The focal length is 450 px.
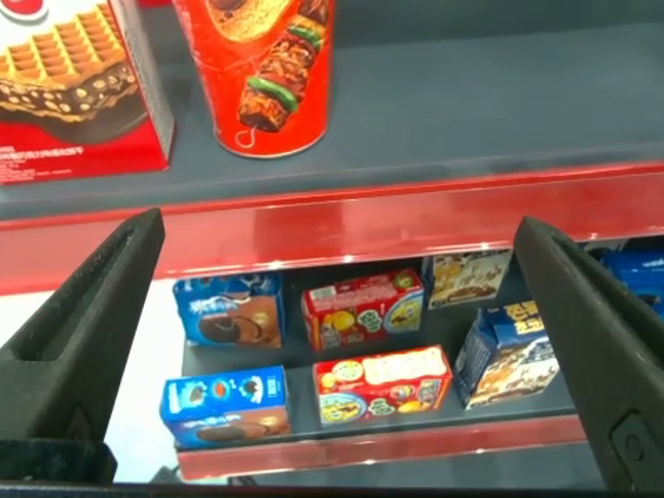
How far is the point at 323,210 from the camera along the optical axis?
22.8 centimetres

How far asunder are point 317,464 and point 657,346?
0.475m

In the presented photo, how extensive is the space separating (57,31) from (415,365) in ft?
1.367

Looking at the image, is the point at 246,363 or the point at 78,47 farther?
the point at 246,363

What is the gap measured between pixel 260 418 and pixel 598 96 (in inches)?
15.24

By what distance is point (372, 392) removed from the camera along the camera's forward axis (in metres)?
0.466

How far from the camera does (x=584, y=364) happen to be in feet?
0.318

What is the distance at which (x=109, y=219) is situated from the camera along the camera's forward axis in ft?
0.742

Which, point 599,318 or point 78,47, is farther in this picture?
point 78,47

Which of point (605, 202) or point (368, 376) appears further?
point (368, 376)

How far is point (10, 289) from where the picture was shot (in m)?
0.236

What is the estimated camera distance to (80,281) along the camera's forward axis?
92 millimetres

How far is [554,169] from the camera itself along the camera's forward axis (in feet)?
0.746

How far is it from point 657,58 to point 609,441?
27.6cm

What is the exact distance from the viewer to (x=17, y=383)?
0.070 meters

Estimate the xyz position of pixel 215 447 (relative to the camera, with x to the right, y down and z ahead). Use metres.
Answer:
(-0.126, 0.214, 0.477)

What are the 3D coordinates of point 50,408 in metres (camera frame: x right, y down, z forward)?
(-0.045, 0.025, 0.069)
